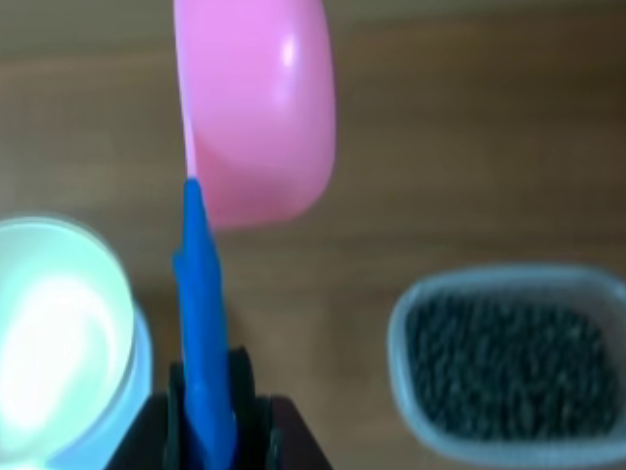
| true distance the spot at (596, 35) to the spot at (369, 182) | 26.8cm |
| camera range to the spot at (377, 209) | 54.1cm |
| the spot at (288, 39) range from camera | 11.1cm |
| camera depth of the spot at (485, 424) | 40.8cm |
